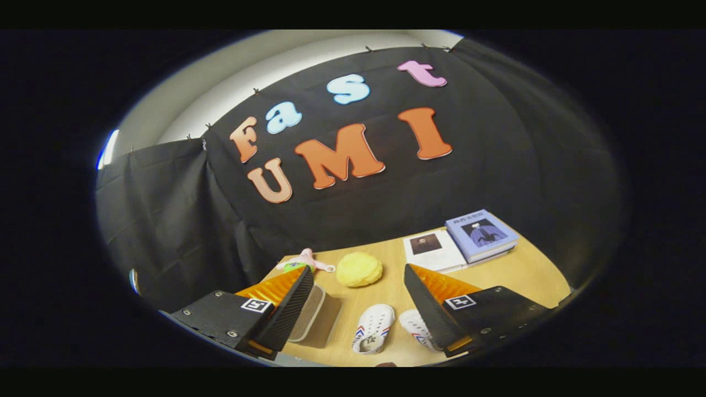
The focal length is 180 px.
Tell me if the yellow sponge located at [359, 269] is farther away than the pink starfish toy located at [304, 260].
No.

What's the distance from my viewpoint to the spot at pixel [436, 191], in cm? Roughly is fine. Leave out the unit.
77

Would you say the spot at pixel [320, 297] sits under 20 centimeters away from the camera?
No.

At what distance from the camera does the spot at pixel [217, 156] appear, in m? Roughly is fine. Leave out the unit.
0.92

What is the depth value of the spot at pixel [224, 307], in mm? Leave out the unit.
60

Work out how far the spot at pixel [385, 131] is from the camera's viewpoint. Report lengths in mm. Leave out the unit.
711

